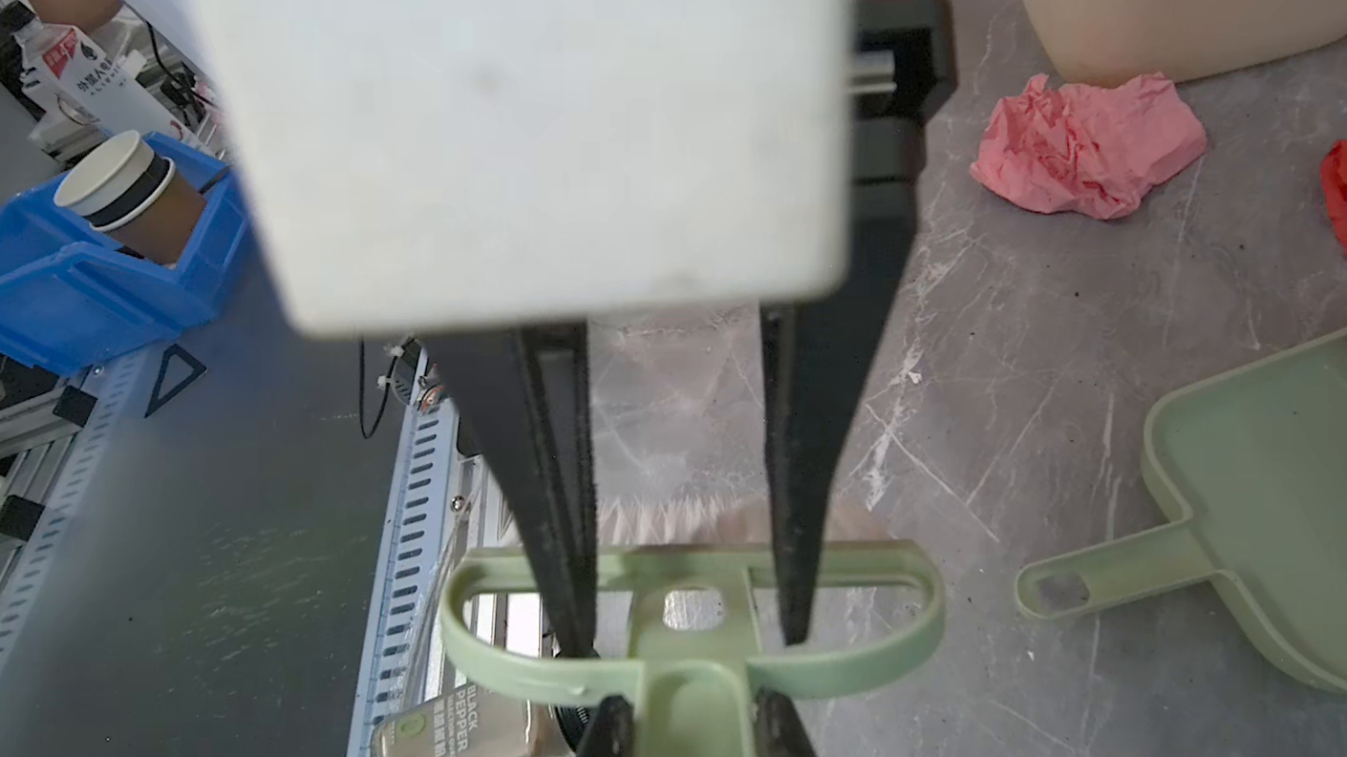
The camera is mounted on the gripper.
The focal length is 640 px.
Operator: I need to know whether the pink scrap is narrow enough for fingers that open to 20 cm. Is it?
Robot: yes
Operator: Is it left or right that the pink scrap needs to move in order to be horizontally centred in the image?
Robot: left
